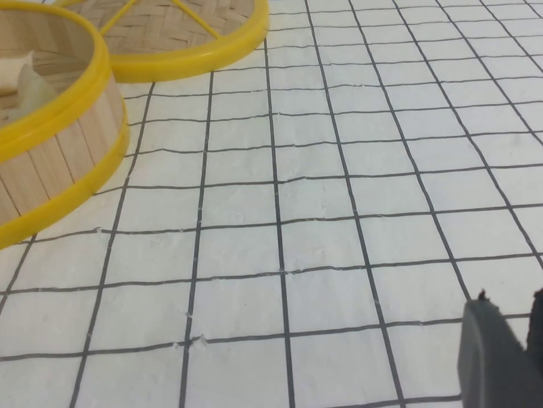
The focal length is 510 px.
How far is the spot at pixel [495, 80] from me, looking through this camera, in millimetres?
About 429 millimetres

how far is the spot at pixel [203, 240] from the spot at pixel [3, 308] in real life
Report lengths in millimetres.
About 106 millimetres

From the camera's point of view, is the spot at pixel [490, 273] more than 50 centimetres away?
No

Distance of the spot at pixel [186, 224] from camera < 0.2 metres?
No

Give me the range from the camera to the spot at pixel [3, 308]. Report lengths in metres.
About 0.273 metres

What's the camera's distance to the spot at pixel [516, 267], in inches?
About 10.7 inches

